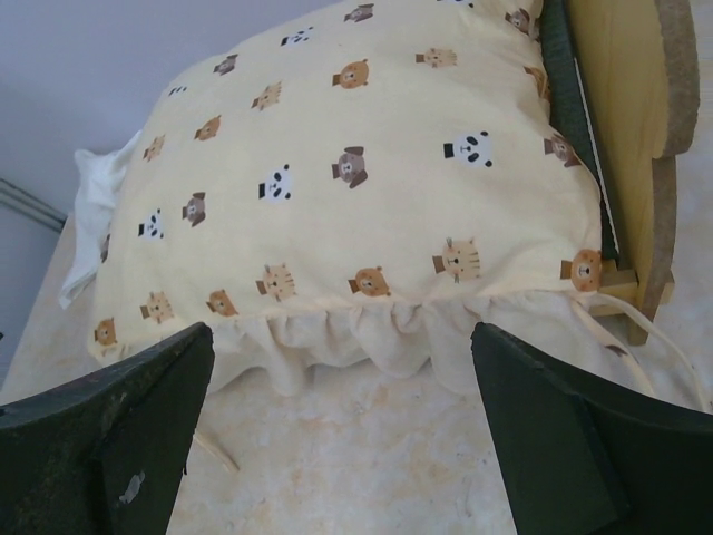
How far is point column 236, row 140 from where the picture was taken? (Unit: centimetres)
Roughly 37 cm.

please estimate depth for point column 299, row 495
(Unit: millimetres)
Roughly 403 mm.

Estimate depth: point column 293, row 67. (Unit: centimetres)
Roughly 38 cm.

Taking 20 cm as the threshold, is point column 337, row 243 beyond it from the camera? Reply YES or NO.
YES.

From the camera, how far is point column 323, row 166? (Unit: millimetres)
Roughly 318 mm.

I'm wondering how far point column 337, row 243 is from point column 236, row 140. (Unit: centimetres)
Roughly 14 cm.

